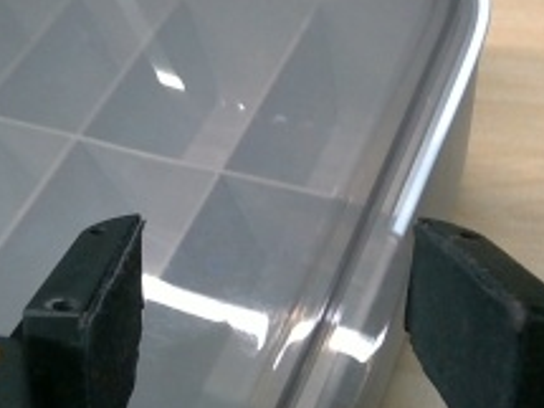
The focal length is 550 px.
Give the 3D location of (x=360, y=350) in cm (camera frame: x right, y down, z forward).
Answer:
(1.8, 3.0, 11.2)

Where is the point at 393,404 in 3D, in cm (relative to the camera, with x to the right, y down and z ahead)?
(3.7, 6.2, 17.2)

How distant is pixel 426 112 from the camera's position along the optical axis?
13.5cm

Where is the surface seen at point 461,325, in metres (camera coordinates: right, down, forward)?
(0.029, 0.019, 0.087)

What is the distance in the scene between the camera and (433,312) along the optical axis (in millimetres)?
94

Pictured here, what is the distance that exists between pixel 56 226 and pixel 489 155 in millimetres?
159

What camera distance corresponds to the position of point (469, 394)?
0.09 metres

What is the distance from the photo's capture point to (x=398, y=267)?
9.7 centimetres

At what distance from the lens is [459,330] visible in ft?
0.29

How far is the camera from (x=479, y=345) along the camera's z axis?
82mm

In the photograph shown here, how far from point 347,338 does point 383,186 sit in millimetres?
35

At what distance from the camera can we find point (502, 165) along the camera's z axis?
21.2 cm

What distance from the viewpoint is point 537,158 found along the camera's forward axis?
211mm

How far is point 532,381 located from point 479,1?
0.367 ft

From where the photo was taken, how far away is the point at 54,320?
64 millimetres
